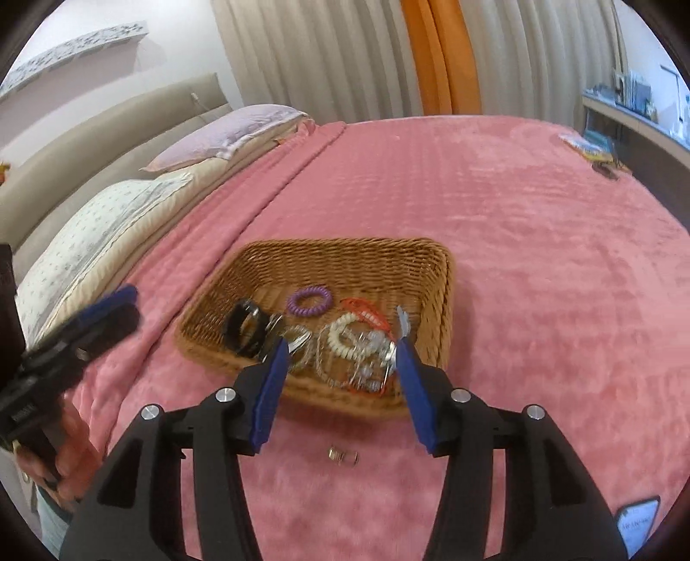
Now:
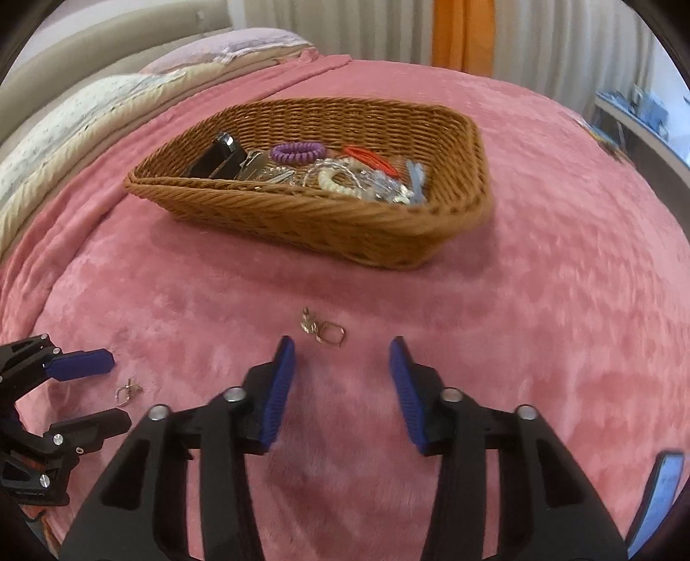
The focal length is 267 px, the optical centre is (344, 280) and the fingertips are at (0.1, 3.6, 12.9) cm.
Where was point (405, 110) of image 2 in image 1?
[393, 249]
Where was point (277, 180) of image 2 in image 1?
[297, 344]
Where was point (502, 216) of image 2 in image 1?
[481, 340]
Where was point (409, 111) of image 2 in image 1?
[396, 250]
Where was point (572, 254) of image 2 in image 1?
[543, 360]
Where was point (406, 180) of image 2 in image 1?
[398, 323]
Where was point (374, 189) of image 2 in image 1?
[369, 349]
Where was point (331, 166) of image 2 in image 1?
[336, 330]
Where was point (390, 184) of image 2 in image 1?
[382, 343]
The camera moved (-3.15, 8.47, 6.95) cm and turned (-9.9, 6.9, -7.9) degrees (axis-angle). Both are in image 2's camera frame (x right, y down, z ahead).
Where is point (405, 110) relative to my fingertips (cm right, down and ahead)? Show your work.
Same point in image 1: (393, 249)
Lens distortion: too large to triangulate
Depth by eye ≈ 21.1 cm
Right of the camera ≈ 5.8 cm
Down from the camera ≈ -16.2 cm
Offset = (right, down, depth) - fingertips = (5.8, -16.2, 21.1) - (0.1, 3.6, 12.9) = (5.7, -19.8, 8.2) cm
Between the fingers? no
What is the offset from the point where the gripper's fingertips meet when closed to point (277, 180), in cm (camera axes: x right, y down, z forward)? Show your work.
Same point in image 1: (297, 344)
Lens distortion: too large to triangulate
Depth by eye ≈ 18.4 cm
Right of the camera ≈ -5.0 cm
Down from the camera ≈ -7.5 cm
Offset = (right, down, depth) - fingertips = (-5.0, -7.5, 18.4) - (0.1, 3.6, 12.9) = (-5.1, -11.1, 5.5) cm
Between the fingers? no
